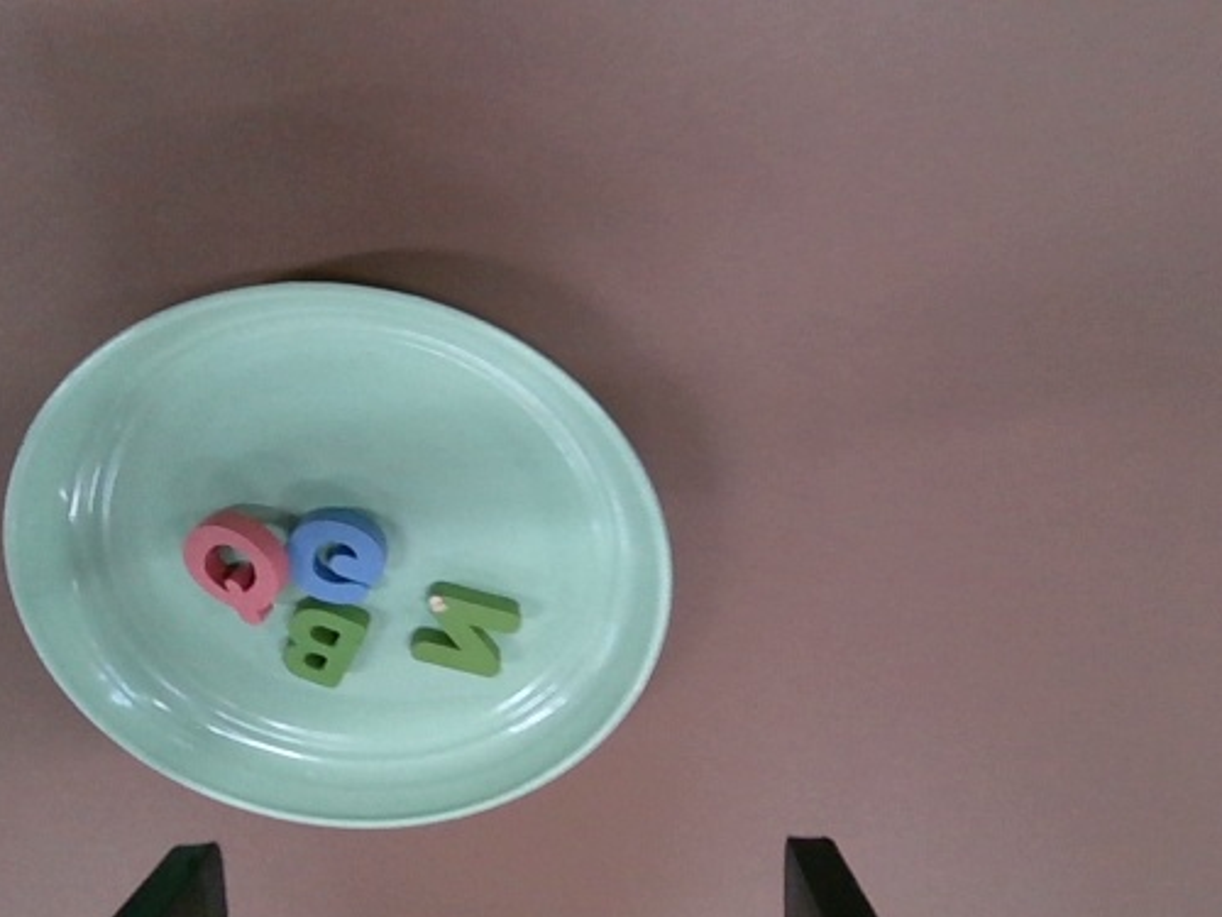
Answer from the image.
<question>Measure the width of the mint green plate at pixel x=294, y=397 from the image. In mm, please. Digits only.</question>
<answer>193</answer>
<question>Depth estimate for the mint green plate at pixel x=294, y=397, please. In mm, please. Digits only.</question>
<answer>275</answer>
